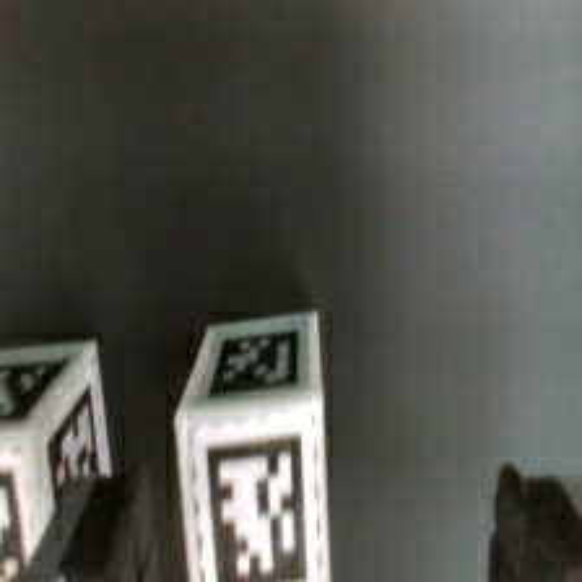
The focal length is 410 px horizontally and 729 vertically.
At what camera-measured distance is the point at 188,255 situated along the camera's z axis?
0.11m

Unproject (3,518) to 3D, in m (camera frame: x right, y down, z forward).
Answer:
(-0.064, 0.029, 0.089)

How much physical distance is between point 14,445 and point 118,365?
31 millimetres

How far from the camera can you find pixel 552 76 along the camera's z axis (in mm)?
104

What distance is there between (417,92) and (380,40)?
12 millimetres

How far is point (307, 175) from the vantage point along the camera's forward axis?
108 millimetres

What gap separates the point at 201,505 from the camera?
88 millimetres

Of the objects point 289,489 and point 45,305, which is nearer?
point 289,489

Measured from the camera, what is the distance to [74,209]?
4.29 inches

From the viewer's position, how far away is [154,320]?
114 mm

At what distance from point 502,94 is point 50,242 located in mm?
120

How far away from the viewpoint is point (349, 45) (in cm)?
10.3

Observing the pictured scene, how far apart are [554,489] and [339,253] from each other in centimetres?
5.7

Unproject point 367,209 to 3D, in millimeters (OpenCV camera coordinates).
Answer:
(19, -12, 109)

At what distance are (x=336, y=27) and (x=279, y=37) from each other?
1.4 centimetres

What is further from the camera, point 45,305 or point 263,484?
point 45,305

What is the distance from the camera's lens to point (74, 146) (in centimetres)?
10.7

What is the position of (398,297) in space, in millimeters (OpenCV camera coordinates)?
(28, 2, 112)

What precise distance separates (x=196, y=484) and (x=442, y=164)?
2.96 inches

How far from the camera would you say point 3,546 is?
3.57 inches

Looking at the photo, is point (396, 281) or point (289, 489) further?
point (396, 281)
